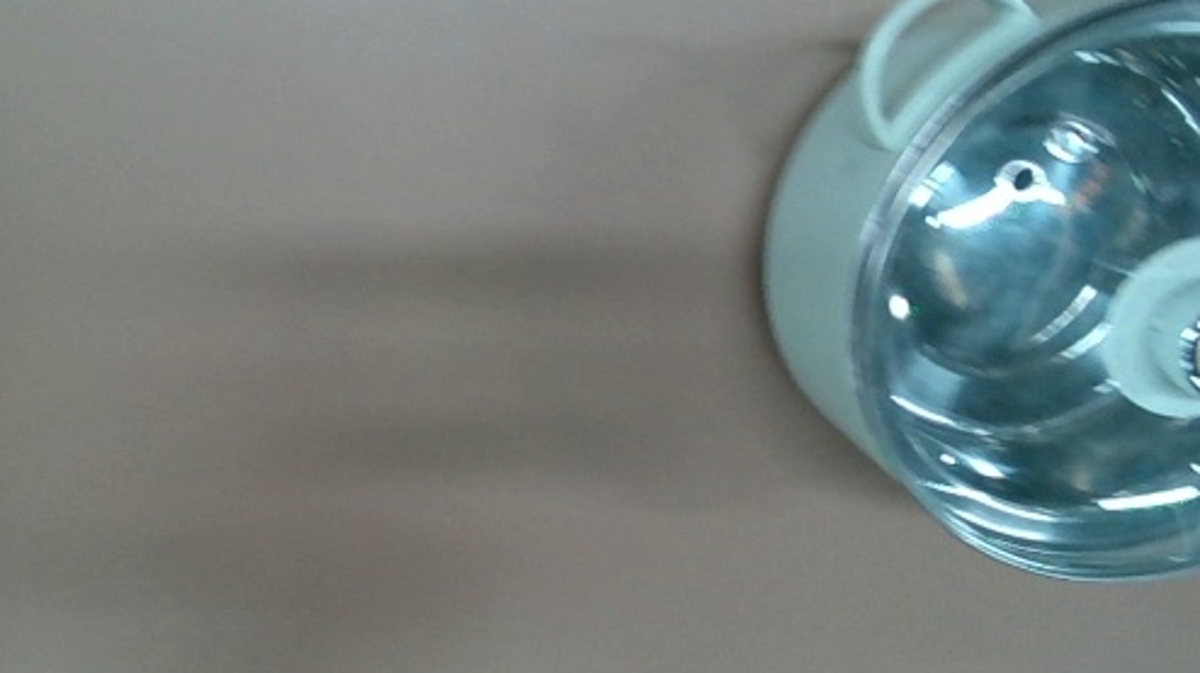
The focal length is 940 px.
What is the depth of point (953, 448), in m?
0.440
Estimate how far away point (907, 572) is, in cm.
57.0
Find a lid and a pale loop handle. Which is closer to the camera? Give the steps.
Lid: pixel (1048, 331), depth ≈ 46.0 cm
Pale loop handle: pixel (1011, 18), depth ≈ 36.4 cm
Depths: 36.4 < 46.0
Closer to the camera: pale loop handle
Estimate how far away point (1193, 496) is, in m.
0.417
